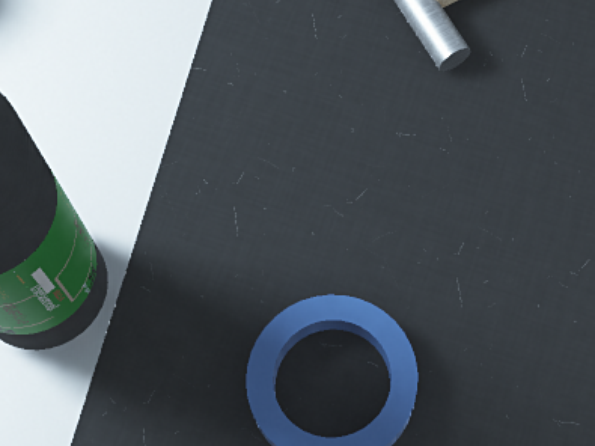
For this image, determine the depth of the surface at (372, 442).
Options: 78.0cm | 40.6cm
78.0cm
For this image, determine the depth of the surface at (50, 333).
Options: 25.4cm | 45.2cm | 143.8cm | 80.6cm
80.6cm
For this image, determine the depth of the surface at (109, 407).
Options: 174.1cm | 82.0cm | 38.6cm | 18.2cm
82.0cm
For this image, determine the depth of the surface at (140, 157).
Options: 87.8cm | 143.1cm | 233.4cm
87.8cm
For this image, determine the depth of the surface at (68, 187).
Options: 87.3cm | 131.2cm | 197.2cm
87.3cm
